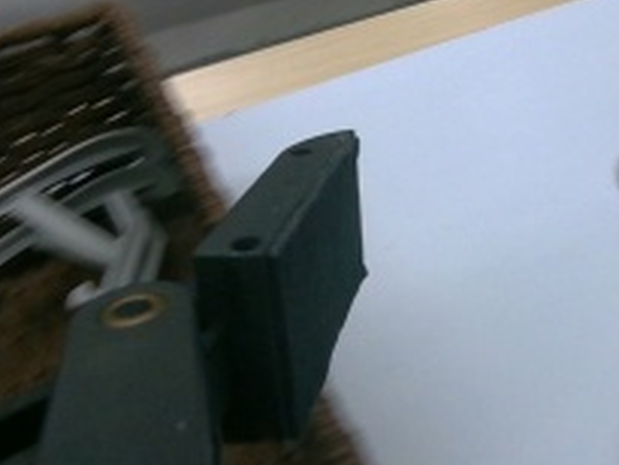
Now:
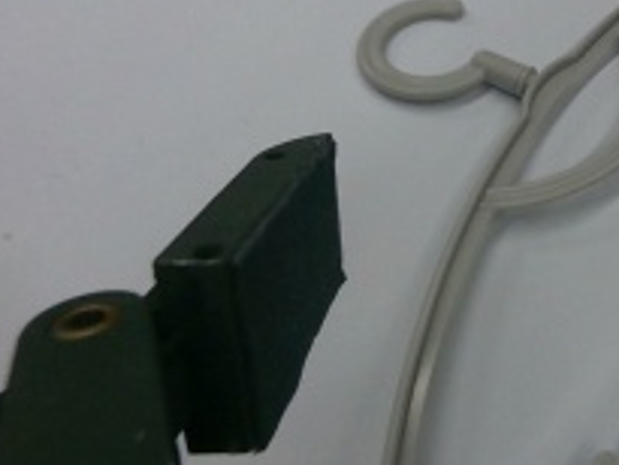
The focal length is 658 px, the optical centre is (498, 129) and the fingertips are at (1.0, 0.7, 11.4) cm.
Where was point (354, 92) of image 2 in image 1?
[615, 198]
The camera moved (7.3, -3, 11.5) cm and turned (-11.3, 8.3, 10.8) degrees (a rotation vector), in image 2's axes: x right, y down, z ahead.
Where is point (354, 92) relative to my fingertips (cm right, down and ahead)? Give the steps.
Match in image 1: (615, 198)
Lens distortion: small
Without the rotation = (615, 198) rotated by (11.3, -8.3, -10.8) degrees = (517, 54)
Disparity in x = 517 − 354 = 163 px
Pixels from centre = 517 − 498 = 19 px
Depth = (focal length × move right − pixels from centre × move ahead) ÷ disparity = (658 × 7.3 − 19 × 11.5) ÷ 163 = (4803.4 − 218.5) ÷ 163 = 4584.9 ÷ 163 = 28.1 cm
Right of the camera = (x − centre x) × depth ÷ focal length = (354 − 498) × 28.1 ÷ 658 = -6.1 cm
Down from the camera = (y − centre y) × depth ÷ focal length = (92 − 129) × 28.1 ÷ 658 = -1.6 cm
From the fingertips = (right, down, depth) − fingertips = (-6.1, -1.6, 28.1) − (1.0, 0.7, 11.4) = (-7.1, -2.3, 16.7) cm
Between the fingers? no
